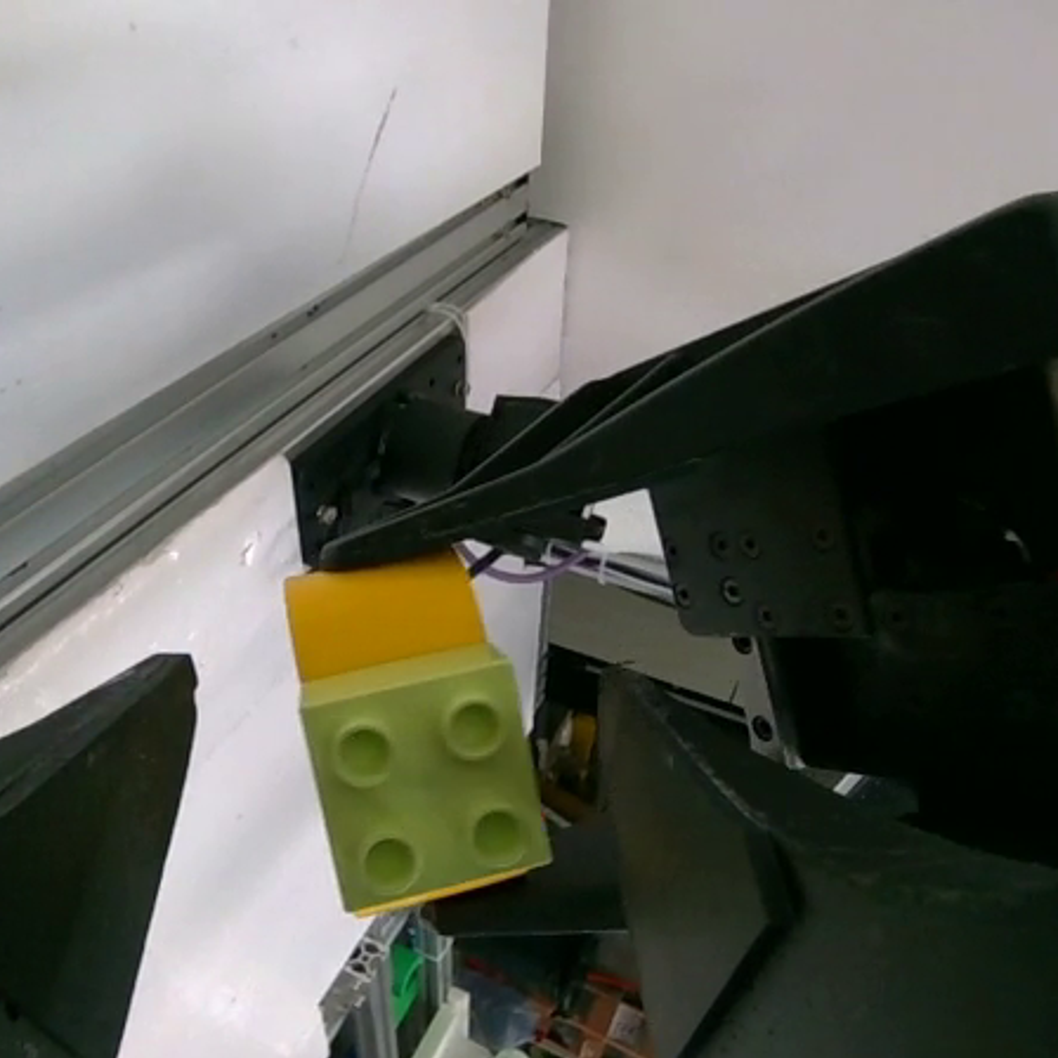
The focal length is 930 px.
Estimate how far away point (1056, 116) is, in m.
0.565
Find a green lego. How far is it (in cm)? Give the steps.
Pixel: (423, 778)
Opposite edges: (322, 800), (528, 756)
Size in pixels = √((528 - 322)² + (800 - 756)²) = 211 px
Actual size ≈ 3.0 cm
Distance from the camera = focal length × actual size / size in pixels = 930 × 3.0 / 211 = 13.2 cm
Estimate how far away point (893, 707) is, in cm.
16.7
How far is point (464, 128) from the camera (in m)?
0.579
